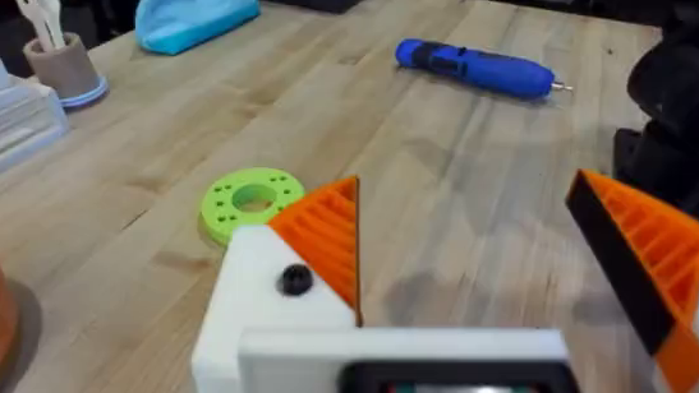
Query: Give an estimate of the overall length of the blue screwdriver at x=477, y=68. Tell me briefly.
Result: I make the blue screwdriver at x=477, y=68 about 228 mm.
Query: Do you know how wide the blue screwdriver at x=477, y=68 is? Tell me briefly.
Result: About 45 mm.
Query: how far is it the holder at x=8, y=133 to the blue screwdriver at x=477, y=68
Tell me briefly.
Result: Roughly 519 mm.
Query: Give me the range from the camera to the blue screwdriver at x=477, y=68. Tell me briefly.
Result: It's about 580 mm away.
